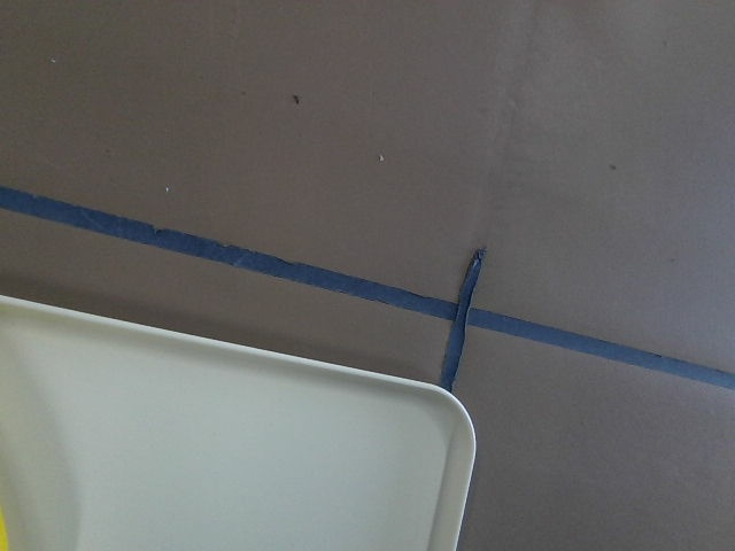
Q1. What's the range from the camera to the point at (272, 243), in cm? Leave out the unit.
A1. 27.3

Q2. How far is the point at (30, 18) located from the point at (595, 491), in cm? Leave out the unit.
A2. 39.2

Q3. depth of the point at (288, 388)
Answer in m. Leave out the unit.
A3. 0.272

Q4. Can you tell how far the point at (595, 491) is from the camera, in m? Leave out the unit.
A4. 0.320

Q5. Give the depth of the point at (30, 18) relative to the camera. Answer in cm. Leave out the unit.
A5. 24.7

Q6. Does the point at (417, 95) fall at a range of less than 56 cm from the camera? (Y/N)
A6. Y

